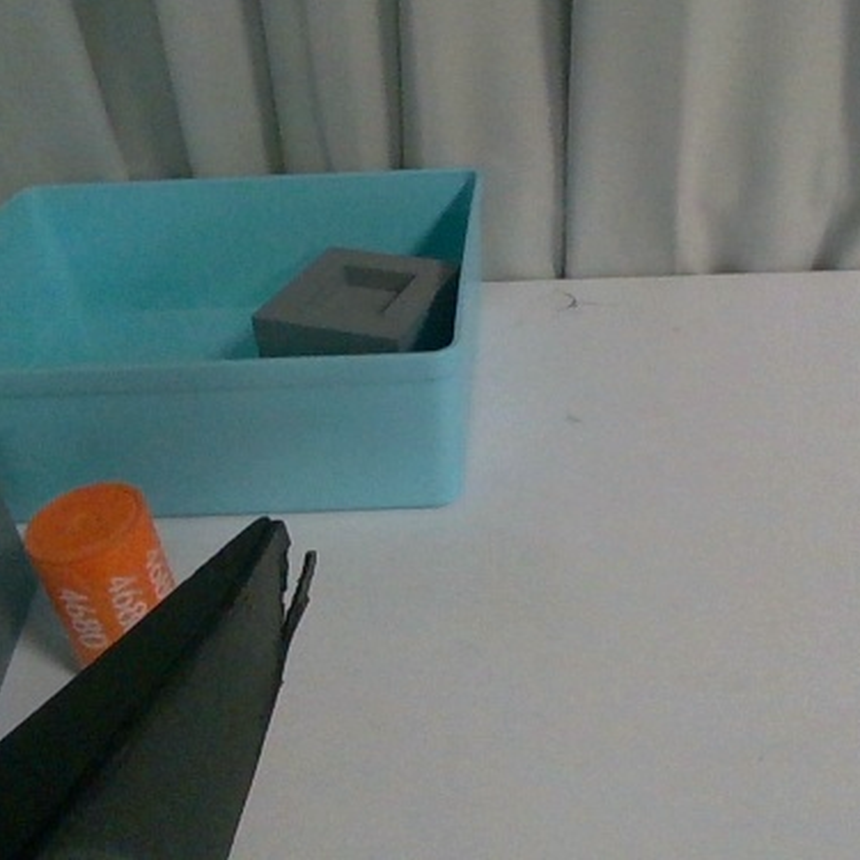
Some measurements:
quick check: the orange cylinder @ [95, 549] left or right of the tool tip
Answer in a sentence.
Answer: To reach the orange cylinder @ [95, 549], the hand has to go left.
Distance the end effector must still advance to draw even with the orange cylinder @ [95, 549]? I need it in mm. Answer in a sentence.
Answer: Projected onto the approach axis, the distance from the fingertips to the orange cylinder @ [95, 549] comes to 183 mm.
